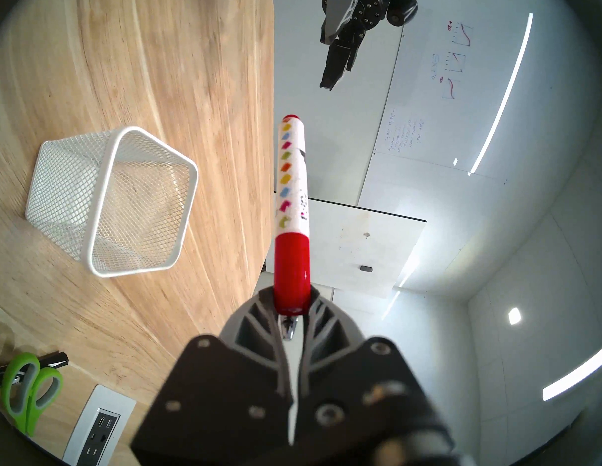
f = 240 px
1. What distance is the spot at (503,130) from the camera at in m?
roughly 1.65 meters
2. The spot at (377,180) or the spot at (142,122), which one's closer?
the spot at (142,122)
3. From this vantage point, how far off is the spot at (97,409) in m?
roughly 0.24 meters
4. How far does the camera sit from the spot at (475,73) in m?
roughly 1.45 meters
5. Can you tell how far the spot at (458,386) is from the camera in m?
roughly 2.26 meters
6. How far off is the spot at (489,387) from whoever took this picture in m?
roughly 2.10 meters
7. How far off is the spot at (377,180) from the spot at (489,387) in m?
roughly 2.45 meters
